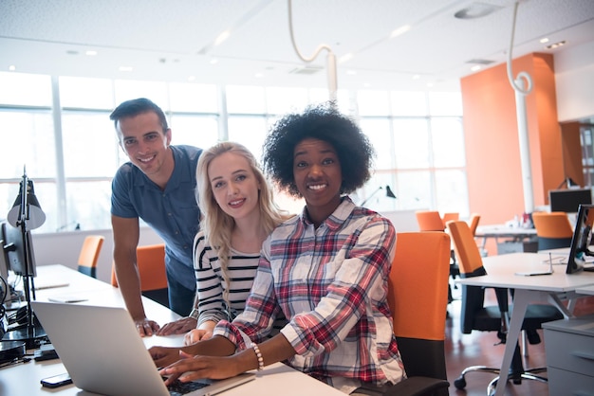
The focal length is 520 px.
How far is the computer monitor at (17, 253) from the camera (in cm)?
272.3
